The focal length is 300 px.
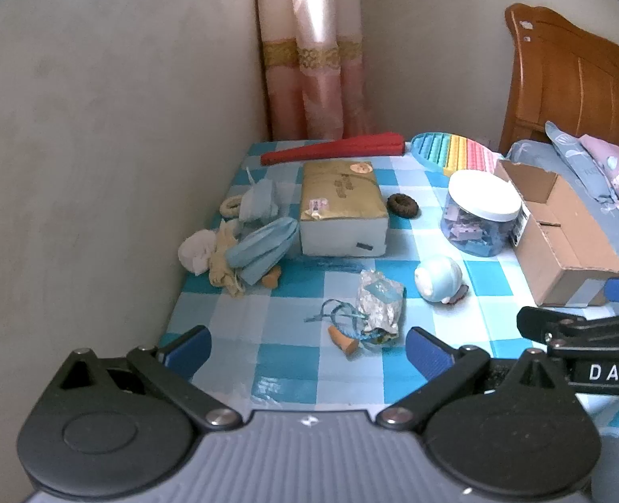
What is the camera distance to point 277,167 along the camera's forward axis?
520mm

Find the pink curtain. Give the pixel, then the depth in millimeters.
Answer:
(317, 69), 547 millimeters

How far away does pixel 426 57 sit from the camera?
37.87 inches

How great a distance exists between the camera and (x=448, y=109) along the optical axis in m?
1.100

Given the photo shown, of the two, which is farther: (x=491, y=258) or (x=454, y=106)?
(x=454, y=106)

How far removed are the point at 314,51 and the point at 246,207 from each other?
39.7 centimetres

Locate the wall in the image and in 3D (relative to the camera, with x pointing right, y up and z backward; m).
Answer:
(112,149), at (-0.162, 0.085, -0.197)

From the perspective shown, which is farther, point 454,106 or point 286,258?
point 454,106

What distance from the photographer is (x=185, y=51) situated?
0.924 feet

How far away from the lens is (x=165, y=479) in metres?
0.037

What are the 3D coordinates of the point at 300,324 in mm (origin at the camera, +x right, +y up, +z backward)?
(-9, -70, -283)

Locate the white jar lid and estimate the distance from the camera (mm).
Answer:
(485, 195), 309 mm

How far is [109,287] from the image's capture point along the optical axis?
205 millimetres

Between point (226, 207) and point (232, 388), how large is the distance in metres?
0.261

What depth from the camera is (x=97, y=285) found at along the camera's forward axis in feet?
0.621

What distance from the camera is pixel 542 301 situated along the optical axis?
0.839ft

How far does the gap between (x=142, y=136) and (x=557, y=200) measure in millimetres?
588

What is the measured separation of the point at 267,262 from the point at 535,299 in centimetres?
30.8

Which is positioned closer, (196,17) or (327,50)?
(196,17)

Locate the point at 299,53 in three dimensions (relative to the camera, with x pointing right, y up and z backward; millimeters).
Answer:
(-21, 443, -560)
